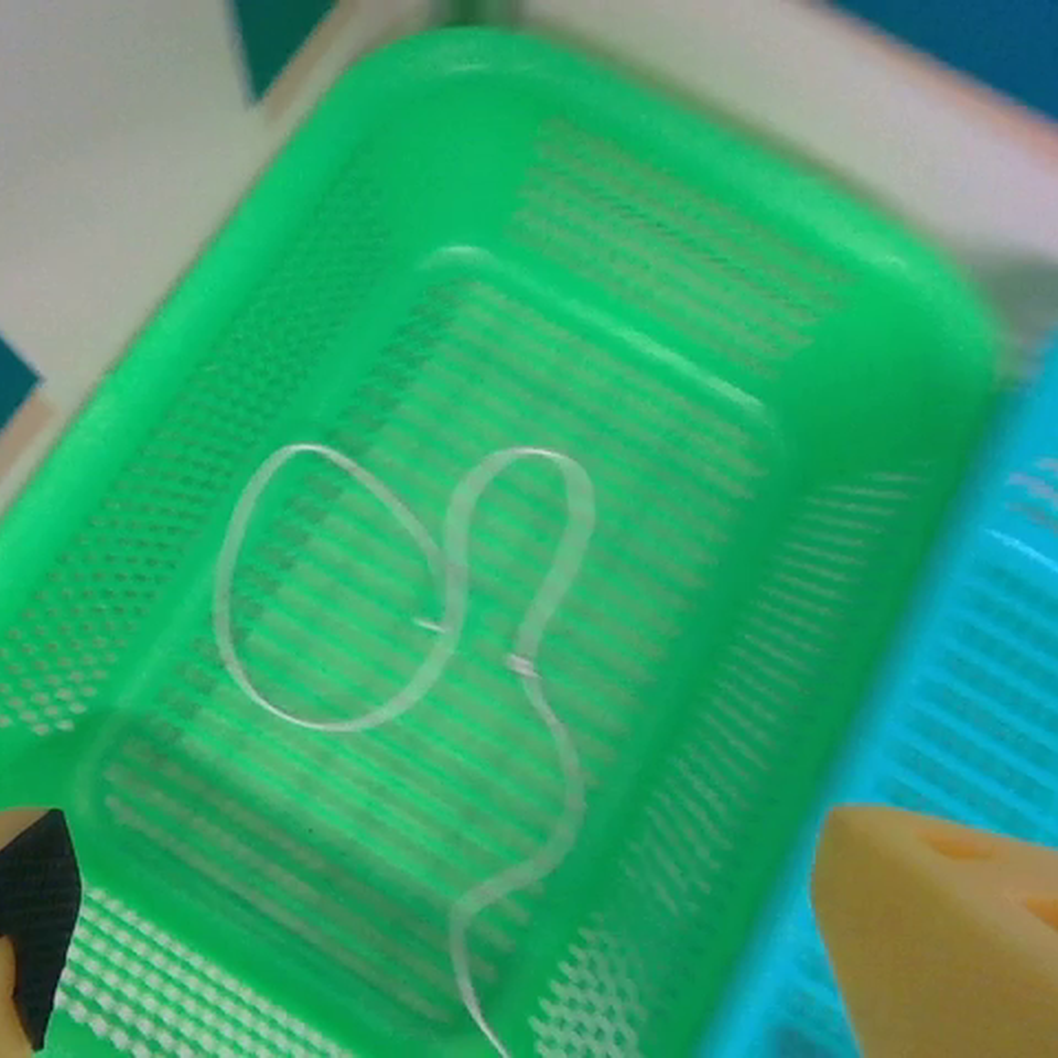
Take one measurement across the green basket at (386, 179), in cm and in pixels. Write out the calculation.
Physical size ≈ 25.0 cm
Edge pixels: (111, 373), (781, 865)
Apparent size = √((781 - 111)² + (865 - 373)²) = 831 px
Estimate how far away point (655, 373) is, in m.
0.386
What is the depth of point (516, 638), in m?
0.355
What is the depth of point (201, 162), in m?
0.259
